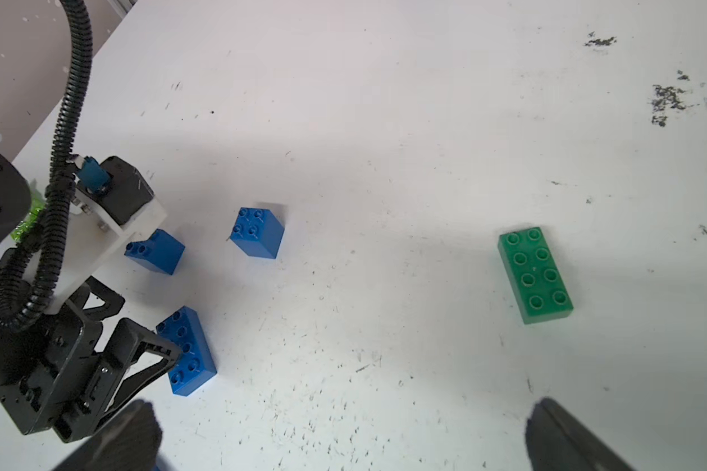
If my eyes are on the small blue brick at (182, 329) and I'm where the camera is, should I glance left or right to spot the green oblong studded brick at (541, 295)? right
If the image were flipped so that left becomes right, which side of the small blue brick at (182, 329) would the green oblong studded brick at (541, 295) be on, right or left? left
